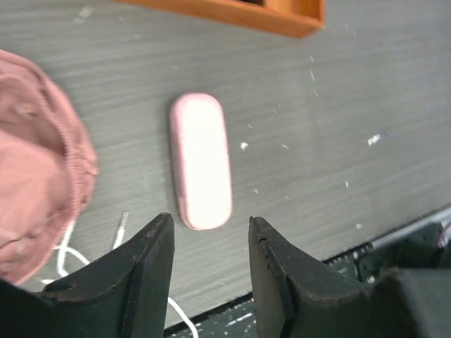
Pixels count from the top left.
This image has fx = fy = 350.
Measure the point at x=3, y=137 to the case at x=201, y=162, straight line.
=> roughly 7.7 in
Of the case at x=201, y=162 and the point at x=227, y=45, which is a longer way from the camera?
=> Probably the point at x=227, y=45.
What's the camera's distance to the point at x=375, y=287?
=> Its depth is about 1.6 in.
